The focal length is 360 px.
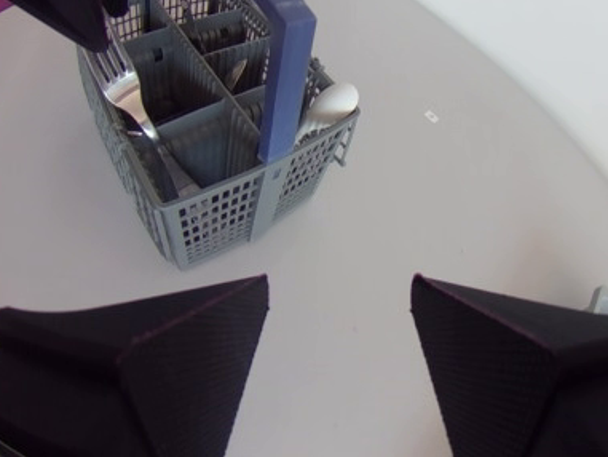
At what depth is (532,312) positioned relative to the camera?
64 millimetres

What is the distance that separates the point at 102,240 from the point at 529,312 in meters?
0.306

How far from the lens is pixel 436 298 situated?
9.6 cm

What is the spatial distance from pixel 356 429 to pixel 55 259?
0.284 metres

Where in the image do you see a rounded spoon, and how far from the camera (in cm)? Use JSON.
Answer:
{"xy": [334, 101], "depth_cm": 23.8}

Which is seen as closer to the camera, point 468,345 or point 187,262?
point 468,345

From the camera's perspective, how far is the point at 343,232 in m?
0.333

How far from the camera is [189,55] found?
0.243 meters

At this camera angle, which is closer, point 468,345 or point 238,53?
point 468,345

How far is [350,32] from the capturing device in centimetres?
48.1

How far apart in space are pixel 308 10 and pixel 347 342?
245mm

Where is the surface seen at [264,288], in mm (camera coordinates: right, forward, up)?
(-14, 121, -20)

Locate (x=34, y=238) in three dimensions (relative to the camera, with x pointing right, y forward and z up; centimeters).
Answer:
(-24.3, 26.0, -1.7)

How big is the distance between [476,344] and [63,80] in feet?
1.509

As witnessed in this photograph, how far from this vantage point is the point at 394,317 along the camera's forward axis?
1.008 feet

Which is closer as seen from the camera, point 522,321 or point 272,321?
point 522,321

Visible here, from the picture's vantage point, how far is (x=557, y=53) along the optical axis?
457 millimetres

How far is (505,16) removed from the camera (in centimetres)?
49.0
